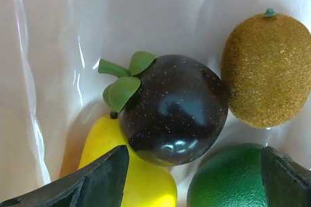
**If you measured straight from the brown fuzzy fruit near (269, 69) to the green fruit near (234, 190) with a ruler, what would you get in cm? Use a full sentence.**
The straight-line distance between the brown fuzzy fruit near (269, 69) and the green fruit near (234, 190) is 8.4 cm.

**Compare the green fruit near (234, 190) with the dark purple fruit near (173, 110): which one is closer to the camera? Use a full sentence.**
Of the two, the green fruit near (234, 190) and the dark purple fruit near (173, 110), the one nearest the camera is the dark purple fruit.

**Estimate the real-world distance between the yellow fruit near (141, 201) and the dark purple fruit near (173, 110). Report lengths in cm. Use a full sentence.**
The 3D distance between the yellow fruit near (141, 201) and the dark purple fruit near (173, 110) comes to 6.7 cm.

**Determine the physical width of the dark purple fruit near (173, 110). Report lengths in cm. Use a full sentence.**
The real-world width of the dark purple fruit near (173, 110) is close to 5.2 cm.

